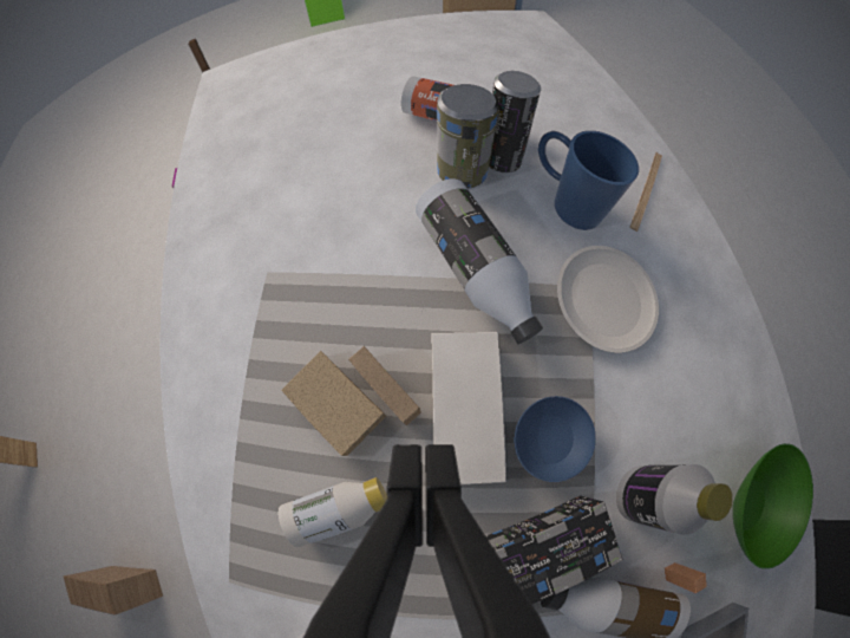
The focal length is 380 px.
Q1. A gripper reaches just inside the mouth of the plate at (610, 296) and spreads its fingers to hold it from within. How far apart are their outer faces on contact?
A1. 4.8 inches

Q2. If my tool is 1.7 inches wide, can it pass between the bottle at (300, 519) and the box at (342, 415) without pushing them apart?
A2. nope

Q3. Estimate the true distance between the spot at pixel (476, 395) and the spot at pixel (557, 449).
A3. 4.0 inches

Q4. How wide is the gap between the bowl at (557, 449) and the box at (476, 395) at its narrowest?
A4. 0.4 inches

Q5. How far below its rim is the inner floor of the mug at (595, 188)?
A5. 3.7 inches

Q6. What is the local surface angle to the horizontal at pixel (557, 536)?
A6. 0 degrees

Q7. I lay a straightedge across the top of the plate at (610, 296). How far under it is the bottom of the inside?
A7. 0.4 inches

